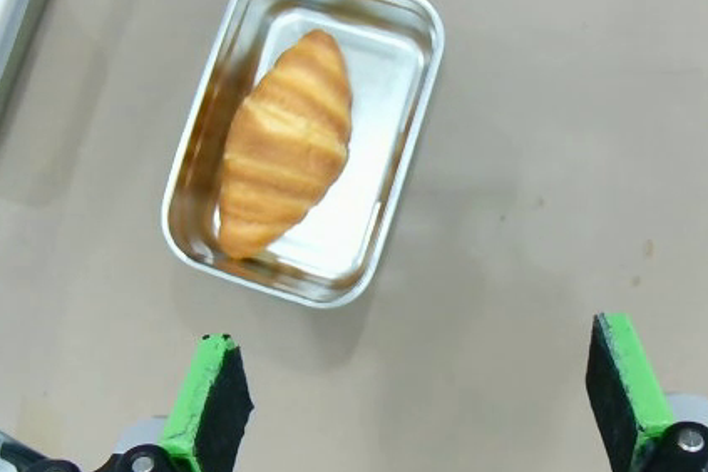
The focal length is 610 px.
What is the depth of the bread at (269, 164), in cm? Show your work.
Physical size ≈ 11.6 cm
Endpoints: (221, 223), (345, 74)
Size in pixels = sqrt((345 - 221)^2 + (223 - 74)^2) = 194 px
Depth = focal length * physical size / size in pixels = 610 * 11.6 / 194 = 36.5 cm
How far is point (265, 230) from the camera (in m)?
0.356
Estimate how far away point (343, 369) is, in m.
0.379
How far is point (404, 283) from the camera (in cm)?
38.0
